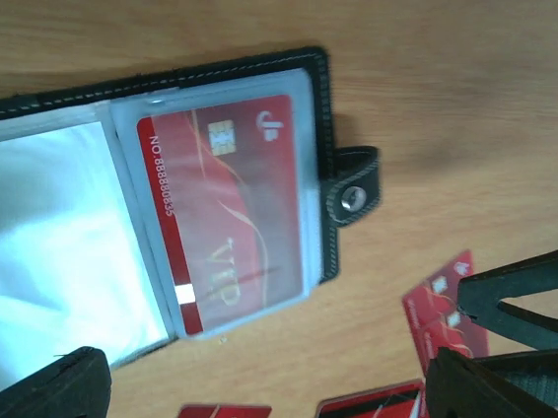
Operator: Suppose the picture is rotated 270 degrees counterclockwise. Is the card holder at (140, 212) then in the top or bottom half?
Robot: top
Operator: Which side edge of the frame is the card holder at (140, 212) farthest from: left or right?
Robot: right
